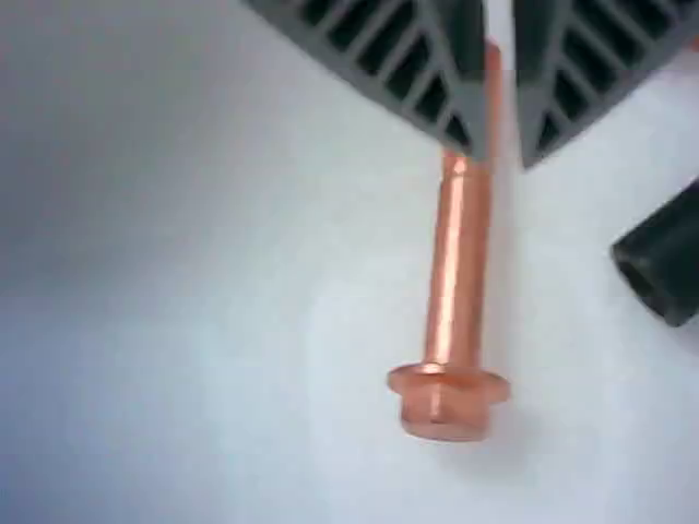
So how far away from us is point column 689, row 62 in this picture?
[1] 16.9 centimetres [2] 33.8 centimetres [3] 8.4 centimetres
1

